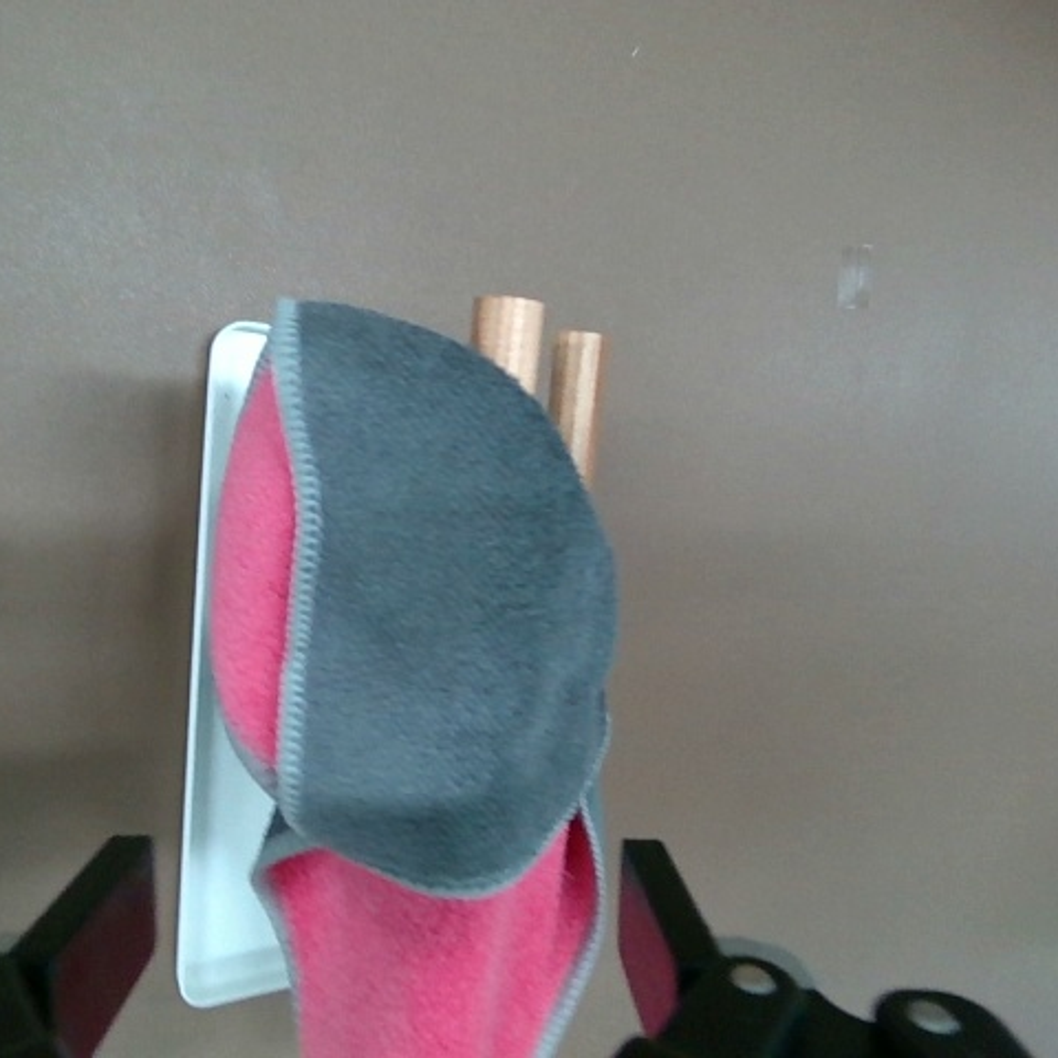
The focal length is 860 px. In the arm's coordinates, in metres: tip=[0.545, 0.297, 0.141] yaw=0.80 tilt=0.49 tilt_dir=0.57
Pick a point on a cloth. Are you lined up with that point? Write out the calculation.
Cloth: pixel (437, 638)
Where the gripper would land: (347, 810)
Error right in the picture ≈ 0.020 m
Error up in the picture ≈ 0.037 m
Picture right, in the arm's axes = (cos(yaw), sin(yaw)) = (cos(0.80), sin(0.80)) = (0.697, 0.717)
Picture up, in the arm's axes = (-sin(yaw), cos(yaw)) = (-0.717, 0.697)
Move = error right × picture right + error up × picture up = 0.020 × (0.697, 0.717) + 0.037 × (-0.717, 0.697) = (-0.013, 0.040) m
New position = tip + move = (0.545, 0.297) + (-0.013, 0.040) = (0.532, 0.337) m
Distance to move = √((-0.013)² + 0.040²) = 0.042 m
Lined up (within 0.02 m)? 0.042 ≥ 0.02, so no
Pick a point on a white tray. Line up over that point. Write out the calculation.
White tray: pixel (221, 882)
Where the gripper would land: (347, 810)
Error right in the picture ≈ -0.005 m
Error up in the picture ≈ -0.083 m
Picture right, in the arm's axes = (cos(yaw), sin(yaw)) = (cos(0.80), sin(0.80)) = (0.697, 0.717)
Picture up, in the arm's axes = (-sin(yaw), cos(yaw)) = (-0.717, 0.697)
Move = error right × picture right + error up × picture up = -0.005 × (0.697, 0.717) + (-0.083) × (-0.717, 0.697) = (0.056, -0.061) m
New position = tip + move = (0.545, 0.297) + (0.056, -0.061) = (0.601, 0.236) m
Distance to move = √(0.056² + (-0.061)²) = 0.083 m
Lined up to begin with (within 0.02 m)? 0.083 ≥ 0.02, so no
